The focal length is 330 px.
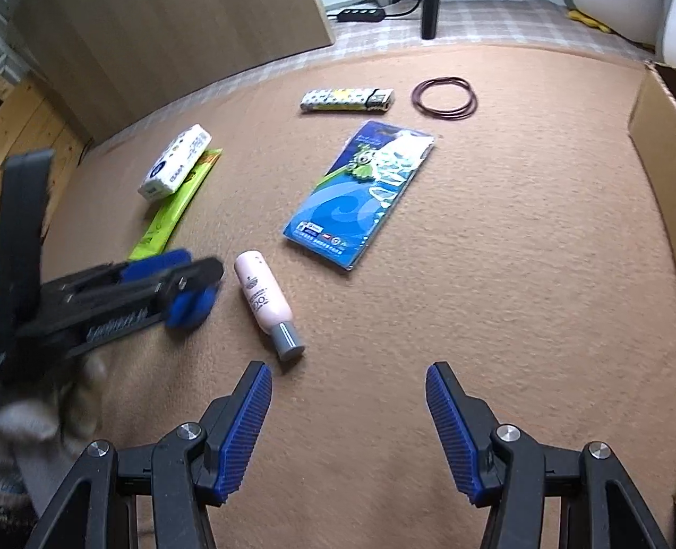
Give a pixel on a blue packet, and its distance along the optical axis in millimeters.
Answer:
(362, 194), 204 millimeters

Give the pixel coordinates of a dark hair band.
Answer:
(445,97)

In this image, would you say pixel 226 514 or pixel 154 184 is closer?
pixel 226 514

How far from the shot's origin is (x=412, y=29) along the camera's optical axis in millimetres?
286

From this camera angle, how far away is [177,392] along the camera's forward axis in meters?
0.207

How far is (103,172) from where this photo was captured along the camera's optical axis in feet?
1.427

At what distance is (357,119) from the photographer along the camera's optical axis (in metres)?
0.245

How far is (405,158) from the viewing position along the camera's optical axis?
20.4 cm

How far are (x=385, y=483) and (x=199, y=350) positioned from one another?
0.495 feet

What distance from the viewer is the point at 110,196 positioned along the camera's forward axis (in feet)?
1.241

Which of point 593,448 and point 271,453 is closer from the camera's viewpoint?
point 593,448

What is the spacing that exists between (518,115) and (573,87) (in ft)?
0.240

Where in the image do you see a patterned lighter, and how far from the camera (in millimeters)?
[346,100], 245 millimeters

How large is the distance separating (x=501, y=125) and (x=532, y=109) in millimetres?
34

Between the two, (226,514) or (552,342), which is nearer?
(552,342)

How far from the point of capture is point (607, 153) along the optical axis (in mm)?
157

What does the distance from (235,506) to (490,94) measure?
1.126 feet

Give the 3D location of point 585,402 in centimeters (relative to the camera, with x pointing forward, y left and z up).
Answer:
(11.8, -12.2, -6.2)

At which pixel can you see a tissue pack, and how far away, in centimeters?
(176, 170), 26.5 centimeters

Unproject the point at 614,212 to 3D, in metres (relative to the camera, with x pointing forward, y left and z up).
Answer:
(0.144, -0.167, 0.040)

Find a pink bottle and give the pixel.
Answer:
(269,306)

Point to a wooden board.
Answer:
[176,16]

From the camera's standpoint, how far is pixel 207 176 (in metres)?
0.289
